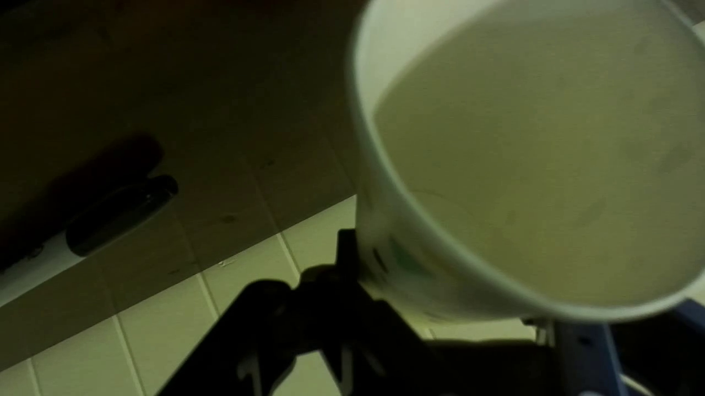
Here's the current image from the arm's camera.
range offset the surface at (257, 159) behind the surface at (107, 243)	46 mm
distance the black cap at (121, 214) to the surface at (161, 229)	80 mm
the surface at (257, 159) to the surface at (171, 154) straight line	53 mm
depth reading for the black cap at (121, 214)	179 mm
farther item, the surface at (294, 187) vs the surface at (171, 154)	the surface at (294, 187)
